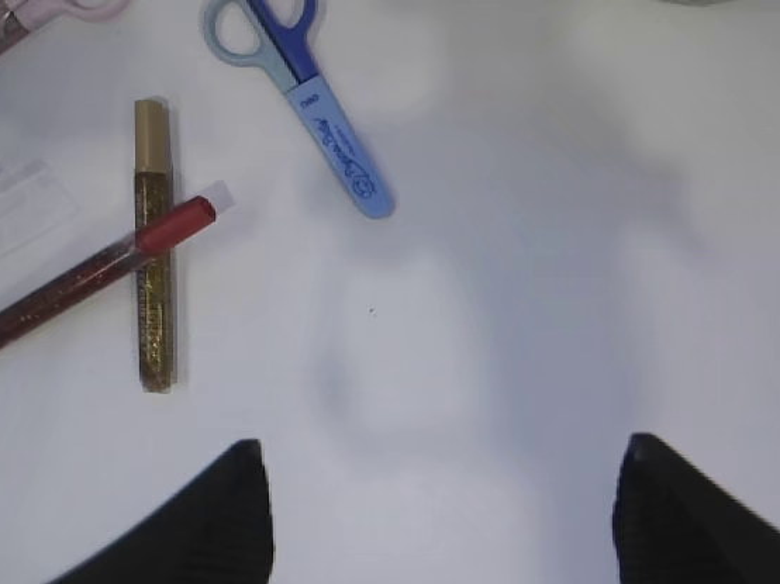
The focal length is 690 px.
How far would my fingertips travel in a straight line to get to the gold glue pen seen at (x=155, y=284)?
9.0 inches
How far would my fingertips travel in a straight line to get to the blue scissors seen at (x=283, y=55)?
9.8 inches
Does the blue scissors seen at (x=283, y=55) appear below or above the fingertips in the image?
above
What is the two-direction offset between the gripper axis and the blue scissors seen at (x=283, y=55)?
2.6 inches to the left, 1.9 inches up
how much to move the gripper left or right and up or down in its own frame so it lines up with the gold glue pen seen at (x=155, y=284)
4.8 inches to the left, 1.7 inches down
